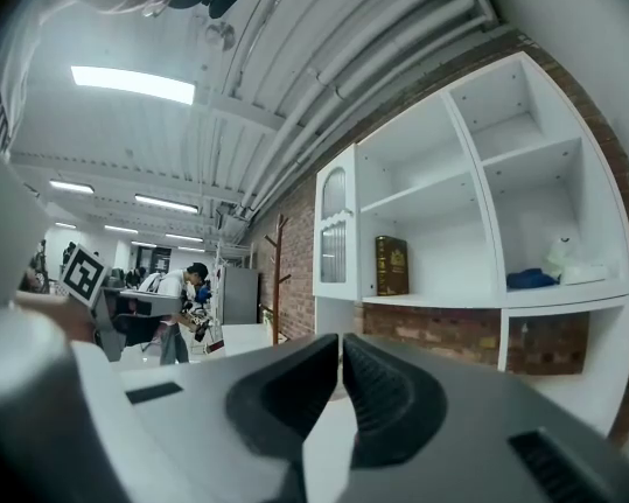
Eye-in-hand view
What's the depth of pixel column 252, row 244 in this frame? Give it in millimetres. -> 3489 mm
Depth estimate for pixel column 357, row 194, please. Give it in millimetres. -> 632 mm
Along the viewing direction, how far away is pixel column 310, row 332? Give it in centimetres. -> 138.3 cm
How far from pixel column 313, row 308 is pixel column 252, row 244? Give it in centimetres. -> 249.7 cm
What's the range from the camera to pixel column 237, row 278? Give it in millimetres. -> 2573 mm
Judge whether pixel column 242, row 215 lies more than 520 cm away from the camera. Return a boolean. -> false
